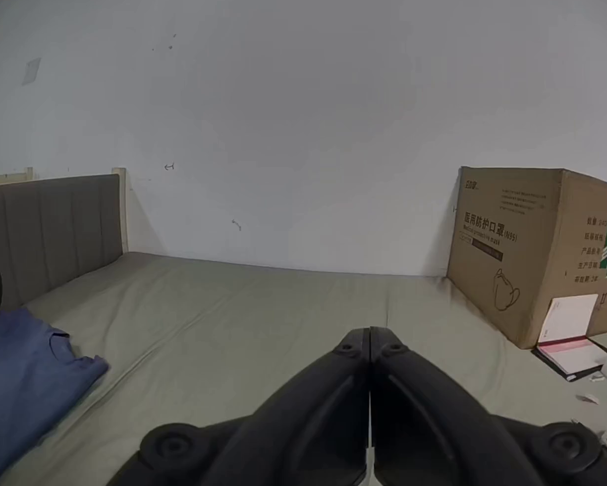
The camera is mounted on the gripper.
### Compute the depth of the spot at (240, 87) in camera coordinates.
Depth: 40.6 in.

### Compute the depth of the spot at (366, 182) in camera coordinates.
Depth: 42.6 in.

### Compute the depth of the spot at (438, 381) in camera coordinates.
Depth: 2.7 in.

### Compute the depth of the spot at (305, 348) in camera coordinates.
Depth: 25.3 in.

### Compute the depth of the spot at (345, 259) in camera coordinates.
Depth: 46.0 in.

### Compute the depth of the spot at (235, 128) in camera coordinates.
Depth: 42.4 in.

